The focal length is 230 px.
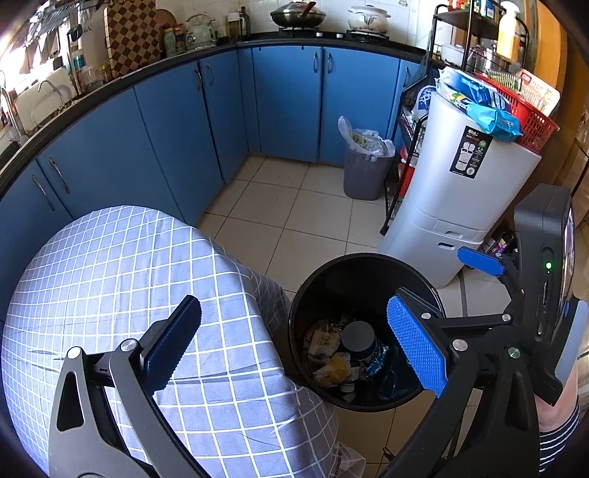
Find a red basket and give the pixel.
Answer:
[530,121]

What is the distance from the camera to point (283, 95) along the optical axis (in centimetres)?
104.4

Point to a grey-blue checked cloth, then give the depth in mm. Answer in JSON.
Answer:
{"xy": [110, 279], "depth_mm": 209}

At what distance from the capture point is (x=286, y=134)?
1.236 metres

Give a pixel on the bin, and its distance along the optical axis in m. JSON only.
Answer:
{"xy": [368, 272], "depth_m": 0.336}

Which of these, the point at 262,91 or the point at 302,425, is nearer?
the point at 302,425

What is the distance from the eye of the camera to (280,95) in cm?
105.2

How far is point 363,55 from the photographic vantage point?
77.7 cm

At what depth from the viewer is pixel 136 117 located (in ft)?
1.689

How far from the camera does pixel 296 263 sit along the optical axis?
93.3 centimetres

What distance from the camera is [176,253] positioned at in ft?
0.773

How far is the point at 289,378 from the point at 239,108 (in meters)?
1.302

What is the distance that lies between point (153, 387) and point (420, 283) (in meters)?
0.335

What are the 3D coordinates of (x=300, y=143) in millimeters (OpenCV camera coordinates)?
(39, -549, 1263)

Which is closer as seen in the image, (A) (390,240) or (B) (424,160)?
(B) (424,160)

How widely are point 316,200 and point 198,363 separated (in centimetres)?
107.8

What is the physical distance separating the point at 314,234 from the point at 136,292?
2.873ft

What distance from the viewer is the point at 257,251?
0.971 metres

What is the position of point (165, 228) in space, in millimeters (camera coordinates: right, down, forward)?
(-163, -10, 258)
